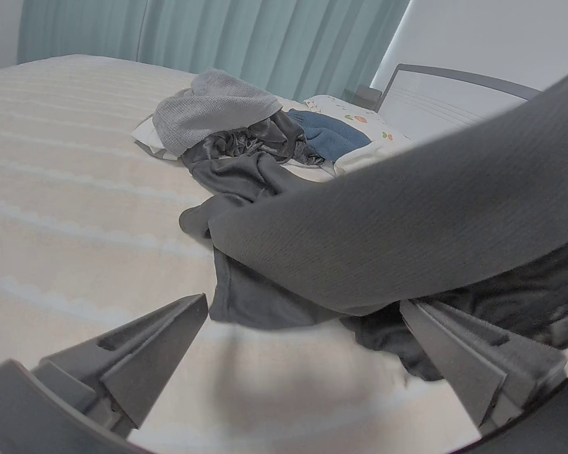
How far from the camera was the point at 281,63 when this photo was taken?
3.737 feet

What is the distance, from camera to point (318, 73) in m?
1.213

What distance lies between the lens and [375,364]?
0.527 feet

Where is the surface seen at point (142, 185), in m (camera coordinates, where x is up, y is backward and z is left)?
(0.047, -0.237, 0.180)

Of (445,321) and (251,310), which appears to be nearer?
(445,321)

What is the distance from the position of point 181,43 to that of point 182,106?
138.8 cm

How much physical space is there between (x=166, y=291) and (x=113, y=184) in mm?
163

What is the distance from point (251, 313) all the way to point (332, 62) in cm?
160.4

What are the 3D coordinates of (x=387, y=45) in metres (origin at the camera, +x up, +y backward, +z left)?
(1.255, -1.019, -0.716)

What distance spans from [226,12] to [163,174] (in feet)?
4.654

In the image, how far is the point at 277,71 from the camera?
46.23 inches

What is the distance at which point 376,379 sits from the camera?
150 millimetres

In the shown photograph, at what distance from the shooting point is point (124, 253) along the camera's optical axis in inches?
6.72

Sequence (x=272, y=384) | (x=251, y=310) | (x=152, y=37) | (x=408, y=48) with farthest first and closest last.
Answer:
(x=152, y=37), (x=408, y=48), (x=251, y=310), (x=272, y=384)

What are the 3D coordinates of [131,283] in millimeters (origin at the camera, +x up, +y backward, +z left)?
(-50, -156, 127)

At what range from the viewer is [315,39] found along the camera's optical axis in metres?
1.033

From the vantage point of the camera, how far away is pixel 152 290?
159mm

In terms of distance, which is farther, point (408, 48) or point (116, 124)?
point (408, 48)

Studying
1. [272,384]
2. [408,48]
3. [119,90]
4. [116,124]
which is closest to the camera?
[272,384]

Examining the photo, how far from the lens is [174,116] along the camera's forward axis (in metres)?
0.247

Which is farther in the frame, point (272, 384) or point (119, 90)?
point (119, 90)

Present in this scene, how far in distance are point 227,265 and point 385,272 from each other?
0.142 m

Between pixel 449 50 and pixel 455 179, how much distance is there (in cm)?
111.7
